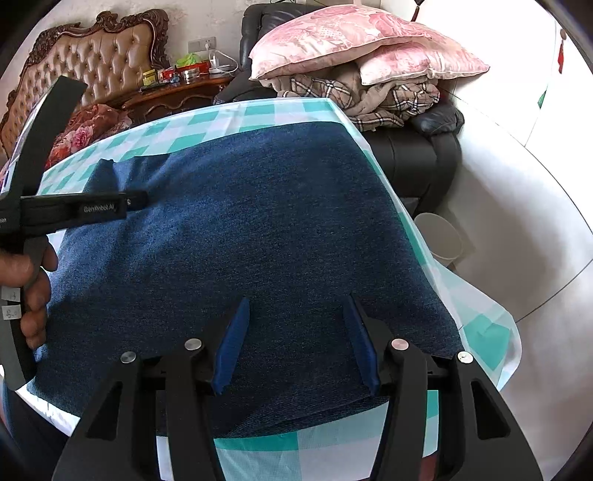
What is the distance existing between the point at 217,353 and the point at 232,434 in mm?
47

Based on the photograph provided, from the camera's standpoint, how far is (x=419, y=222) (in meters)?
0.822

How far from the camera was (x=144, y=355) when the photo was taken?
0.097m

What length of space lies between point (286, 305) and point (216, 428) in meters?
0.075

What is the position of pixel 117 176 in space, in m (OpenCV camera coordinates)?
(-0.212, -0.081, 0.196)

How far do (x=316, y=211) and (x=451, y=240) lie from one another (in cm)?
88.6

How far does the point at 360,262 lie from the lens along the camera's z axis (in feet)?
0.425

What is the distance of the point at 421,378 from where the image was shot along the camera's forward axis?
5.6 cm

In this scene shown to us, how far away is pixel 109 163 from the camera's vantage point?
206 mm

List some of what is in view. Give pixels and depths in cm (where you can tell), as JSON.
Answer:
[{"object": "white bin", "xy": [440, 236], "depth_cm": 80.8}, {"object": "dark sofa", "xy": [426, 147], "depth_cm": 66.8}, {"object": "tufted headboard", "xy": [96, 70]}, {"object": "pants", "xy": [241, 229], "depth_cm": 14.7}]

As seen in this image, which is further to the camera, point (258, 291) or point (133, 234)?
point (133, 234)

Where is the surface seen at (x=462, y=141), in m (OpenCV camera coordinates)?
(0.659, -0.422, 0.680)

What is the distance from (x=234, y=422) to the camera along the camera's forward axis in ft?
0.258

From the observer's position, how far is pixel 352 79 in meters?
0.581

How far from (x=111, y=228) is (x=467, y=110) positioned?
42.36 inches

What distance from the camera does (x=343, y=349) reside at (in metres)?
0.100

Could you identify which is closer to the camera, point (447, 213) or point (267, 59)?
point (267, 59)
